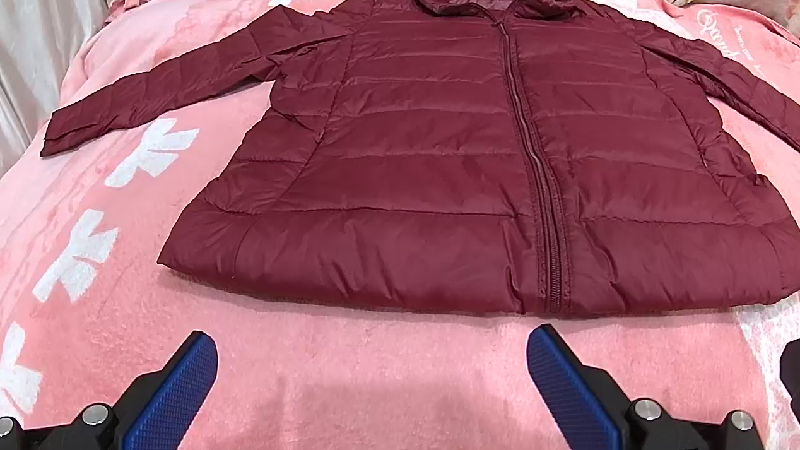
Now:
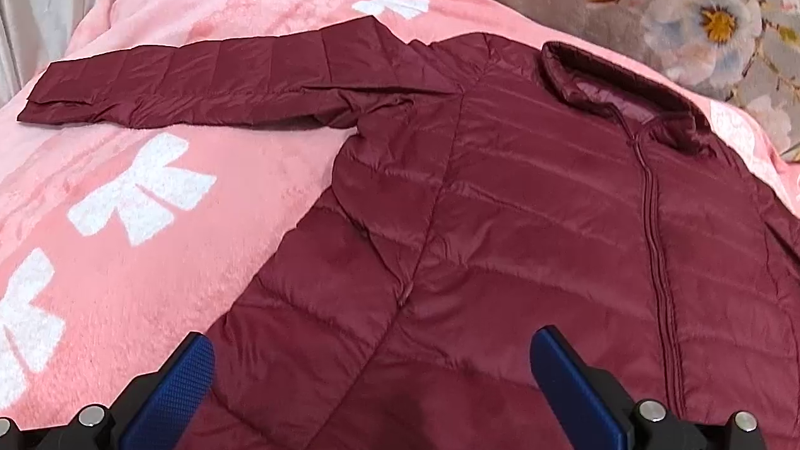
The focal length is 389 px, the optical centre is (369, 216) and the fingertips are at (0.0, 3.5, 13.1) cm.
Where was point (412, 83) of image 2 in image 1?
[316, 37]
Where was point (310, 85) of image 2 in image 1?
[247, 60]
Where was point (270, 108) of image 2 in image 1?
[224, 81]
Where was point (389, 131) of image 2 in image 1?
[302, 67]
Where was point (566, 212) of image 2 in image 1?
[429, 73]
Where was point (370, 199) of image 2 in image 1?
[294, 103]
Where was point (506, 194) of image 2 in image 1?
[384, 75]
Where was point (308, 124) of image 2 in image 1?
[252, 83]
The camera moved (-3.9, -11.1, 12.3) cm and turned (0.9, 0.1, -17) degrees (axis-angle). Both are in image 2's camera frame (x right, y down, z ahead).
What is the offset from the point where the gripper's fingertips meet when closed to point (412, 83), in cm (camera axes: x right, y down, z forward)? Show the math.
Same point in image 1: (316, 37)
Lens distortion: too large to triangulate
Estimated depth ~ 34.1 cm
Right of the camera ~ 3.9 cm
Down from the camera ~ -12.2 cm
From the fingertips = (right, down, depth) - fingertips = (3.9, -12.2, 34.1) - (0.0, 3.5, 13.1) = (3.9, -15.7, 21.0) cm
Between the fingers? no
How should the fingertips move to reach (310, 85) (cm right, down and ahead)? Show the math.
Same point in image 1: (247, 60)
Lens distortion: too large to triangulate
Estimated depth ~ 32.9 cm
Right of the camera ~ -5.3 cm
Down from the camera ~ -11.6 cm
From the fingertips = (right, down, depth) - fingertips = (-5.3, -11.6, 32.9) - (0.0, 3.5, 13.1) = (-5.3, -15.1, 19.8) cm
Between the fingers? no
